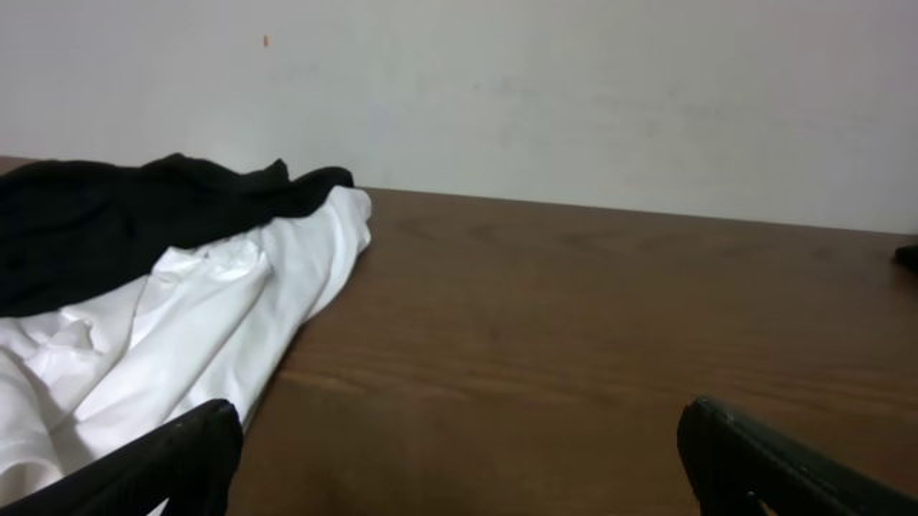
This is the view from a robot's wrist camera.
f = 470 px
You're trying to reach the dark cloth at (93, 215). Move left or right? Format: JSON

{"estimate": "left"}

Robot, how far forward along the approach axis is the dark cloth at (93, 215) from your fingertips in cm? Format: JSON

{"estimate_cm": 27.6}

